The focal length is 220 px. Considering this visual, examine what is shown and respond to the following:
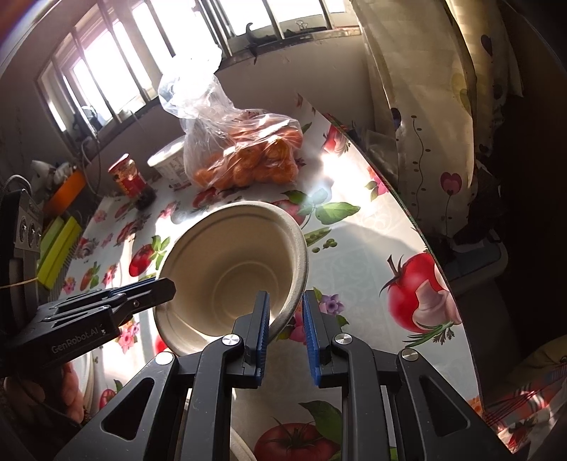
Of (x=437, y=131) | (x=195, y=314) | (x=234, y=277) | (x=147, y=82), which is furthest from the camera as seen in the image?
(x=147, y=82)

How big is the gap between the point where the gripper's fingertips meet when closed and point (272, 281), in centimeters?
5.2

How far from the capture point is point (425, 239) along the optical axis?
0.164m

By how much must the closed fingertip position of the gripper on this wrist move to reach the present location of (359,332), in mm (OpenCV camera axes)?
(59, 36, 25)

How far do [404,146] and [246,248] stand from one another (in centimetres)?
32.8

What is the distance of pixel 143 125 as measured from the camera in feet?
1.658

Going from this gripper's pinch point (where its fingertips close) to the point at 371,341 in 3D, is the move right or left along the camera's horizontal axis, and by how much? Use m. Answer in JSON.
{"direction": "right", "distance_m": 0.067}

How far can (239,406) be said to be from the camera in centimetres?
14.0

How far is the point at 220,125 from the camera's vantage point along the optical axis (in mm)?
314

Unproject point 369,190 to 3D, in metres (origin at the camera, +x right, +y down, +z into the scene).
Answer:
(0.097, -0.057, 0.228)

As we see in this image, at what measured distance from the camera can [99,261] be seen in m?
0.383

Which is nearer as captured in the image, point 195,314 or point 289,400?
point 289,400

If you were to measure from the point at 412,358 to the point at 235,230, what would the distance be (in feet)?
0.556

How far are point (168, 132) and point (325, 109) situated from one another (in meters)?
0.463

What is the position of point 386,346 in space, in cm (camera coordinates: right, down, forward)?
(7.9, 8.0, 13.9)

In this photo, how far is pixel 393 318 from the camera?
5.92 inches

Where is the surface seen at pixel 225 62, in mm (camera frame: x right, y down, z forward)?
(-151, -473, 419)

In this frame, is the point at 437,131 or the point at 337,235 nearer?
the point at 337,235

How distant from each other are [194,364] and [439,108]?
0.414m

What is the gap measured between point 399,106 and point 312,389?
1.346 ft

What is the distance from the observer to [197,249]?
195 millimetres

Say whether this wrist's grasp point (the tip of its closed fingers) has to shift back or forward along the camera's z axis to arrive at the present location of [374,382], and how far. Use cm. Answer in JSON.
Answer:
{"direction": "back", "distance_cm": 7.6}

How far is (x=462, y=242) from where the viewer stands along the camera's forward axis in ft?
1.419

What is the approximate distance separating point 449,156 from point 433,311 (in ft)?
0.937

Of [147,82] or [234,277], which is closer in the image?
[234,277]

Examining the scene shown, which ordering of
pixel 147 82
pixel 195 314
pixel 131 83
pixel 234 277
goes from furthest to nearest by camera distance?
pixel 147 82, pixel 131 83, pixel 234 277, pixel 195 314

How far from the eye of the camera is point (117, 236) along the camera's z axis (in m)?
0.425
